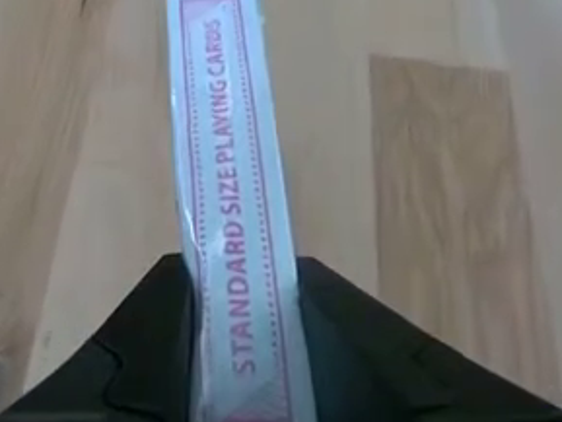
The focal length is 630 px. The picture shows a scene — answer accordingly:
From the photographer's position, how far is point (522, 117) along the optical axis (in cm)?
21.3

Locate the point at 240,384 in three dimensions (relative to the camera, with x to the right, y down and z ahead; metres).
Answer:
(-0.006, 0.024, 0.089)

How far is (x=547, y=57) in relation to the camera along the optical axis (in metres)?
0.226

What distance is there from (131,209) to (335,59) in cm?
8.6

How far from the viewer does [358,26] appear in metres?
0.218

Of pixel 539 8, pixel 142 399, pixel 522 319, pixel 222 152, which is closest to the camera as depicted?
pixel 142 399

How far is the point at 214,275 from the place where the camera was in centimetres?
9.6

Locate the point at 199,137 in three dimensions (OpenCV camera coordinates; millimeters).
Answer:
(-14, -13, 108)

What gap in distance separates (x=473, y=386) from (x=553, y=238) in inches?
5.66

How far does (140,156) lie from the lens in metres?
0.182

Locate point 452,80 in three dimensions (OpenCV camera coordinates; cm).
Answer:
(5.5, -4.3, 21.4)

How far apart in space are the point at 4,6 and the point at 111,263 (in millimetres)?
99

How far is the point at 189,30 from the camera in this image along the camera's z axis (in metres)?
0.119

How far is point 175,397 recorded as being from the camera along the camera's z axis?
0.204 feet

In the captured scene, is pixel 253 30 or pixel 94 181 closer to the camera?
pixel 253 30

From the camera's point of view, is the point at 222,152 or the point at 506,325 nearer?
the point at 222,152

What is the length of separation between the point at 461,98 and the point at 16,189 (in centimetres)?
14.2

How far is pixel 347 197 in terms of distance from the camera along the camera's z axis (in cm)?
18.8

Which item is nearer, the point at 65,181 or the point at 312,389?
the point at 312,389

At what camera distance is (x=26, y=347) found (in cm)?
15.3

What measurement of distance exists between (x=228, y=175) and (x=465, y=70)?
13.9 cm

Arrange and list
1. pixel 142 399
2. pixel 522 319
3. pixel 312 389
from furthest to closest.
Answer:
pixel 522 319, pixel 312 389, pixel 142 399

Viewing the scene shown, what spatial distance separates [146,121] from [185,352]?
126mm
